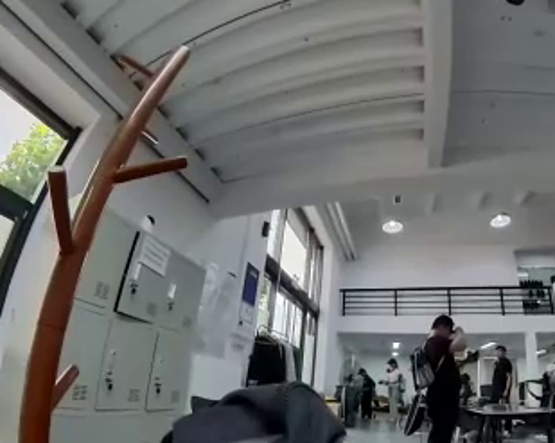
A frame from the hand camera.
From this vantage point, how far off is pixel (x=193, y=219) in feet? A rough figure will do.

~8 feet

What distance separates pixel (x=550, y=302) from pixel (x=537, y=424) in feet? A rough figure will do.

~10 feet

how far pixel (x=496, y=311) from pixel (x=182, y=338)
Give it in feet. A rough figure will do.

~23 feet

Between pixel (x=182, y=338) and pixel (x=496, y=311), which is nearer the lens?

pixel (x=182, y=338)

